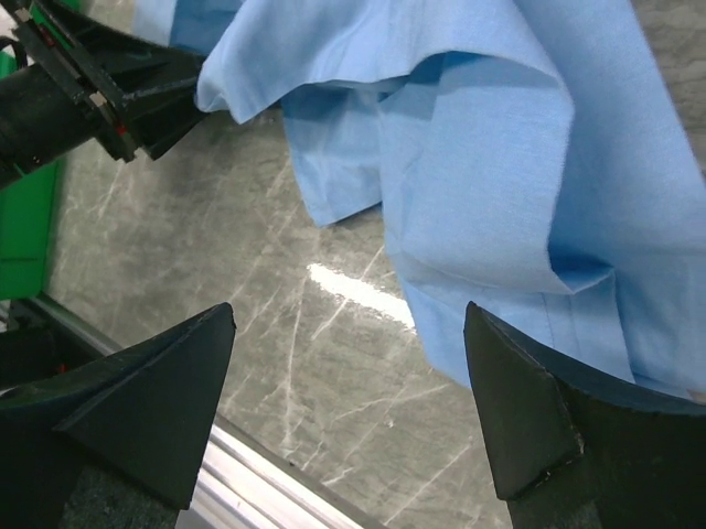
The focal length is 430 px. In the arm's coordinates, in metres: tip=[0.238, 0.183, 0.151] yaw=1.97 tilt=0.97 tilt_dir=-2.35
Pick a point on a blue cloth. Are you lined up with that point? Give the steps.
Blue cloth: at (511, 129)
Where the gripper would land if lowered straight down: (456, 292)
Gap right in the image ≈ 0.051 m
Gap up in the image ≈ 0.063 m
Image right, in the arm's axes = (cos(yaw), sin(yaw)) = (cos(1.97), sin(1.97)) = (-0.389, 0.921)
Image up, in the arm's axes = (-sin(yaw), cos(yaw)) = (-0.921, -0.389)
Move = gap right × image right + gap up × image up = 0.051 × (-0.389, 0.921) + 0.063 × (-0.921, -0.389) = (-0.078, 0.022) m
Target = tip + move = (0.238, 0.183) + (-0.078, 0.022) = (0.160, 0.205) m
Length of the move = √((-0.078)² + 0.022²) = 0.081 m
Lined up (within 0.02 m)? 0.081 ≥ 0.02, so no
